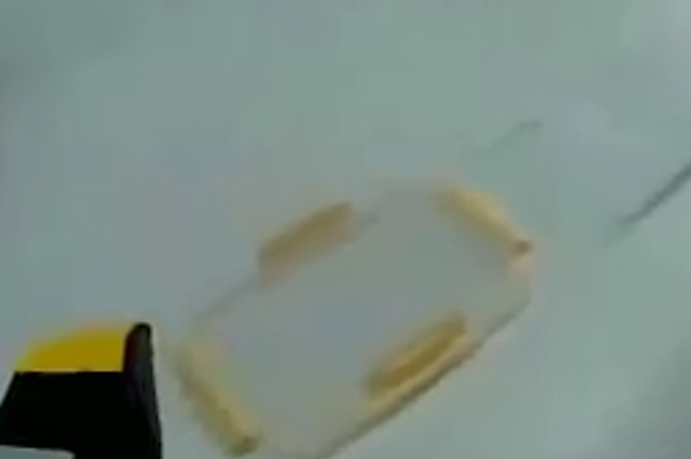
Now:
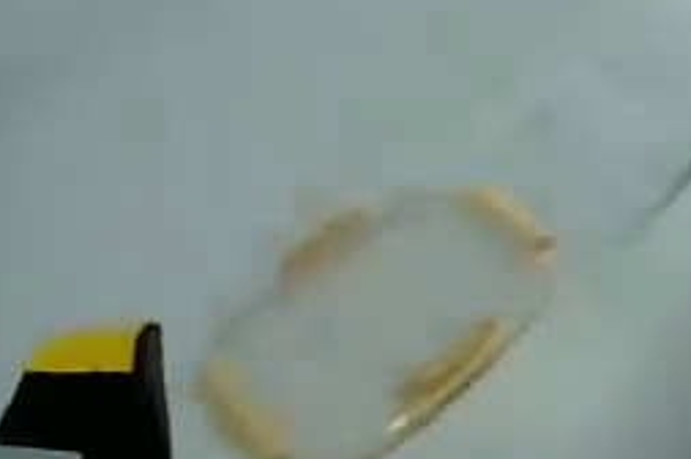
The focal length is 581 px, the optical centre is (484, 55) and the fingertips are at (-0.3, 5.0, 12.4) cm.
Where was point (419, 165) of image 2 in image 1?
[405, 165]
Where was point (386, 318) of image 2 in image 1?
[362, 310]
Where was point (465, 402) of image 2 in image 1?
[435, 394]
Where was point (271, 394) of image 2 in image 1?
[246, 378]
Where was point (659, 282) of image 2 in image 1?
[640, 288]
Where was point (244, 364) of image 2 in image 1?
[222, 348]
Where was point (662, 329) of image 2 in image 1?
[638, 332]
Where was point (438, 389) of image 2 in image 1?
[405, 380]
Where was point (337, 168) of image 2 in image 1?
[325, 165]
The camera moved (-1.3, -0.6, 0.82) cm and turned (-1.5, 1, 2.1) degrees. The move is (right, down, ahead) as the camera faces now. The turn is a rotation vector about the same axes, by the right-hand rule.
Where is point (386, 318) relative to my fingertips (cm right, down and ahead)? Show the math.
Same point in image 1: (362, 310)
Lens distortion: too large to triangulate
Depth by eye ≈ 27.7 cm
Right of the camera ≈ -5.1 cm
Down from the camera ≈ 13.7 cm
From the fingertips = (right, down, depth) − fingertips = (-5.1, 13.7, 27.7) − (-0.3, 5.0, 12.4) = (-4.8, 8.7, 15.3) cm
Would the fingertips close on that exact spot? no
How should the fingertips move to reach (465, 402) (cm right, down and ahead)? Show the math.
Same point in image 1: (435, 394)
Lens distortion: too large to triangulate
Depth by eye ≈ 24.2 cm
Right of the camera ≈ -0.9 cm
Down from the camera ≈ 16.6 cm
From the fingertips = (right, down, depth) − fingertips = (-0.9, 16.6, 24.2) − (-0.3, 5.0, 12.4) = (-0.6, 11.6, 11.8) cm
Would the fingertips close on that exact spot? no
